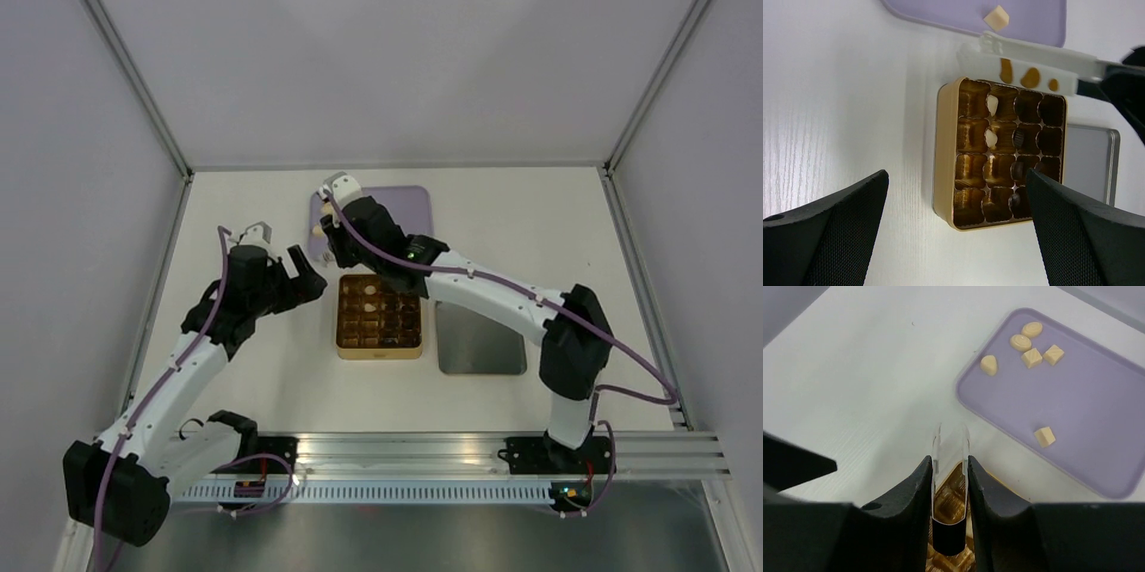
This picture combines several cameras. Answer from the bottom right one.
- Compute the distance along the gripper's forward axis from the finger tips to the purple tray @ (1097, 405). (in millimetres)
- 191 millimetres
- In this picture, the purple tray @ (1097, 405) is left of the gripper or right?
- right
